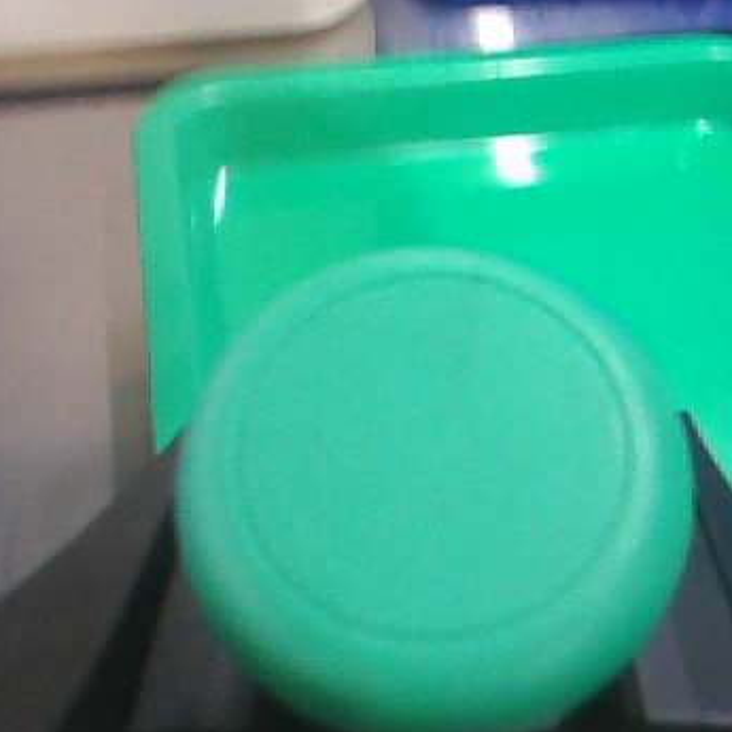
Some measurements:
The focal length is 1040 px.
The width of the large round green button seen at [436, 510] is 0.04m.
